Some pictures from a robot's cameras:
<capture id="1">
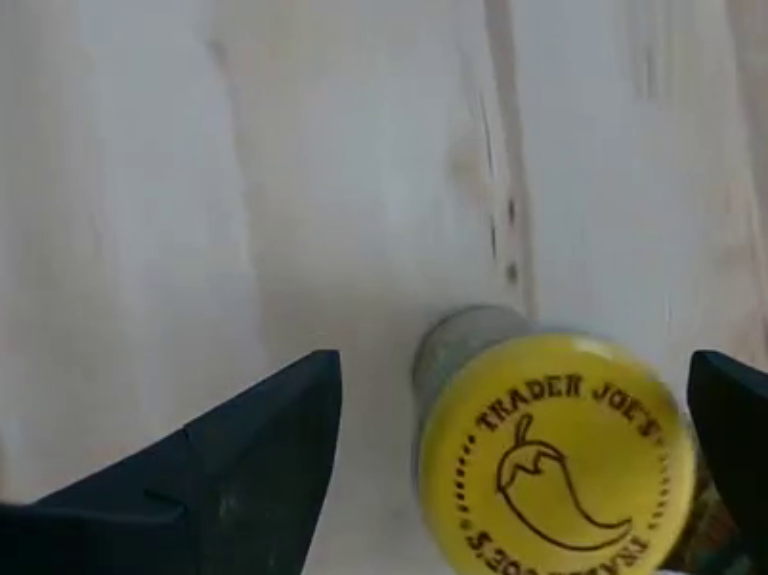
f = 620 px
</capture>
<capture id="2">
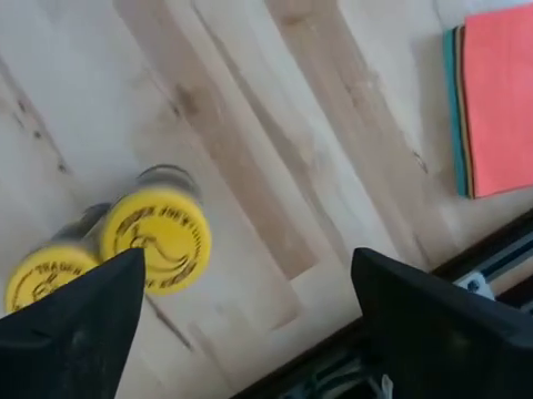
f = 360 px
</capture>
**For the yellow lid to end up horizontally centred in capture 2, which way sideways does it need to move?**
right

